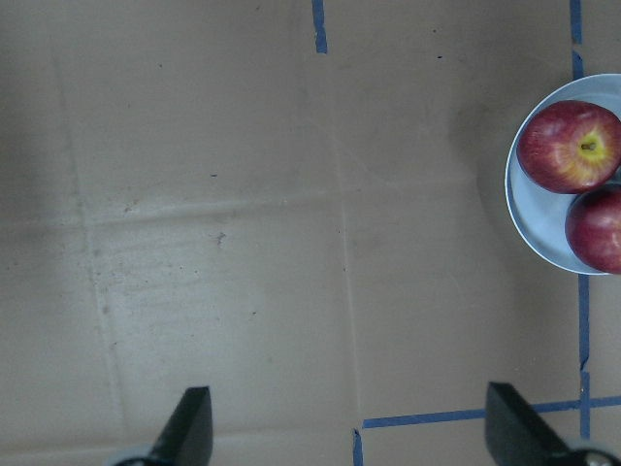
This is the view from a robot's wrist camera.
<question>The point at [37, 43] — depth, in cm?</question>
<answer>42 centimeters</answer>
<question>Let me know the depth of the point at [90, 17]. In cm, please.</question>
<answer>42 centimeters</answer>
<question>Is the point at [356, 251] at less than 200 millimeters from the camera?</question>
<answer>No</answer>
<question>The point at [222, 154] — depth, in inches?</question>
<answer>17 inches</answer>
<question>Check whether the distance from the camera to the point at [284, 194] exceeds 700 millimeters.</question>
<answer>No</answer>
